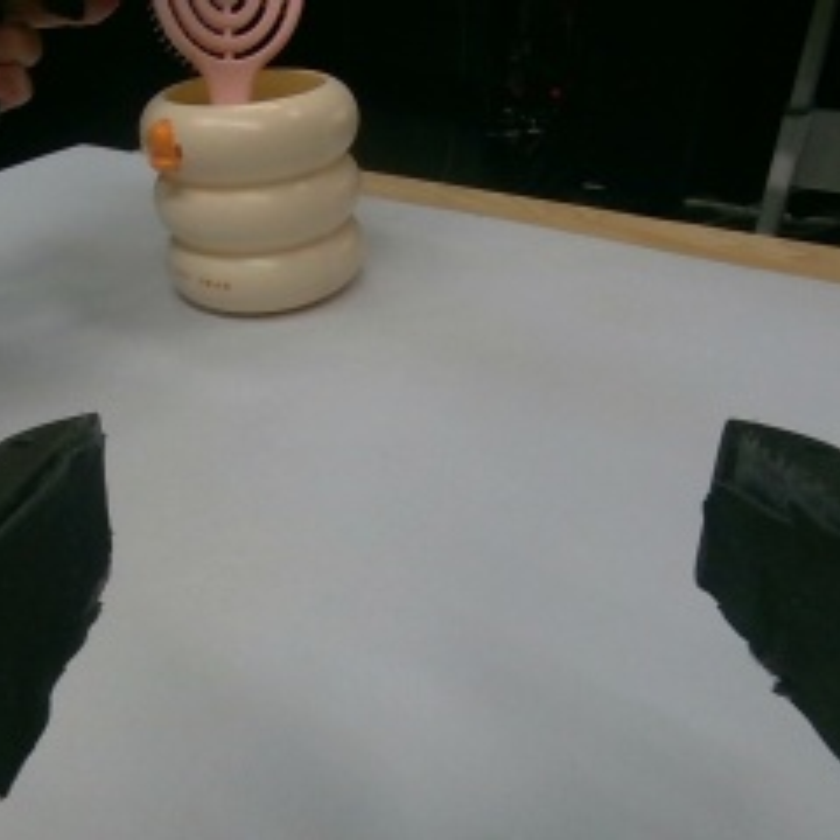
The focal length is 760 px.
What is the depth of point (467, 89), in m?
1.57
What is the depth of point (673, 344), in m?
0.33
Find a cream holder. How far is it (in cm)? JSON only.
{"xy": [253, 166], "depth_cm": 32.9}
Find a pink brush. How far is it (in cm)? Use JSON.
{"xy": [229, 36], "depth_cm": 34.3}
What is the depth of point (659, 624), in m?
0.21
